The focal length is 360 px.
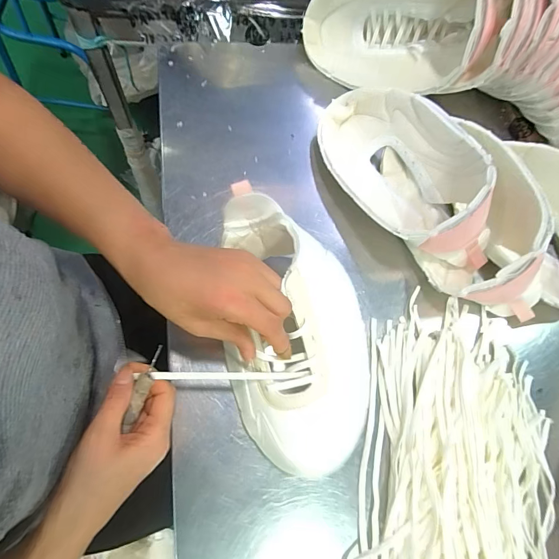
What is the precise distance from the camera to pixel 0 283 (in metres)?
0.203

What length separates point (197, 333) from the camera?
0.952 feet

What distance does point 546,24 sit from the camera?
0.423 meters

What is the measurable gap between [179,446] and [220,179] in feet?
0.977

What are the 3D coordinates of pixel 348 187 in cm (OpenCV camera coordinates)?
(8.0, -10.7, 41.8)

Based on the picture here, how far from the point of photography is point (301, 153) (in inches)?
18.29

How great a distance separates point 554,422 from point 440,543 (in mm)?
196

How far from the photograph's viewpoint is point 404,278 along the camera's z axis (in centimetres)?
42.8

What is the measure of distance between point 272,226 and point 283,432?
189 mm

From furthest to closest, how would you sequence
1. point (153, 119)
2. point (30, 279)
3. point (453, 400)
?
point (153, 119) → point (453, 400) → point (30, 279)

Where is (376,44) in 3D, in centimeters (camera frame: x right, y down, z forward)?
(13.6, -32.8, 50.1)

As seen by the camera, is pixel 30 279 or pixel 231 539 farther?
pixel 231 539

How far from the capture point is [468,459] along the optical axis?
13.72 inches

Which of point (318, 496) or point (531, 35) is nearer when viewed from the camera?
point (318, 496)

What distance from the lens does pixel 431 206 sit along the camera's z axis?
0.454m

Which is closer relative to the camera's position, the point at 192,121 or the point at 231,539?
the point at 231,539

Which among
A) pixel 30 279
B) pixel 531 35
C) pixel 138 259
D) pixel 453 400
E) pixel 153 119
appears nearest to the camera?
pixel 30 279

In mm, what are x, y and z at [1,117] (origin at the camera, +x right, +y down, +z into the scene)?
(-217, -127, 280)

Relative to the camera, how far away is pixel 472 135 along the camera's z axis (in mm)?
396

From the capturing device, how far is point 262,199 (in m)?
0.326

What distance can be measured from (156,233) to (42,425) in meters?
0.154

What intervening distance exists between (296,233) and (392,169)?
0.217 meters

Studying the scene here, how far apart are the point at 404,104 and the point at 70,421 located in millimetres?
481
